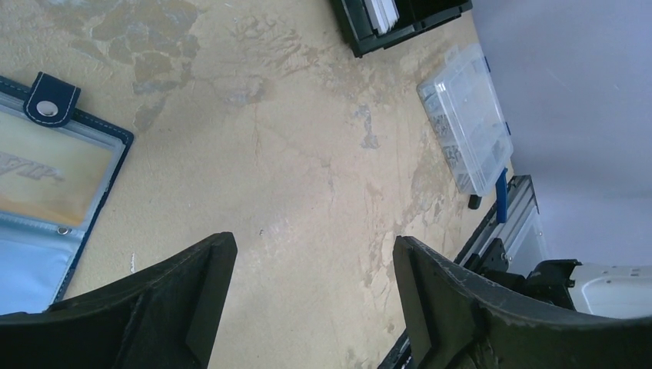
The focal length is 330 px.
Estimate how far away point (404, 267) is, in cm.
13.4
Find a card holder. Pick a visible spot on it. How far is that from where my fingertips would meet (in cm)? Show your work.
Where the fingertips would meet: pixel (313, 241), depth ≈ 14.8 cm
Card holder: pixel (64, 149), depth ≈ 20.6 cm
Ahead = object depth - fingertip depth = 20.6 - 14.8 = 5.8 cm
Right of the fingertips ≈ -16.1 cm
Down from the fingertips ≈ -4.8 cm
Distance = √(ahead² + right² + down²) = √(5.8² + (-16.1)² + (-4.8)²) = 17.8 cm
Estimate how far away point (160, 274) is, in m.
0.093
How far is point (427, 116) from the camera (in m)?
0.488
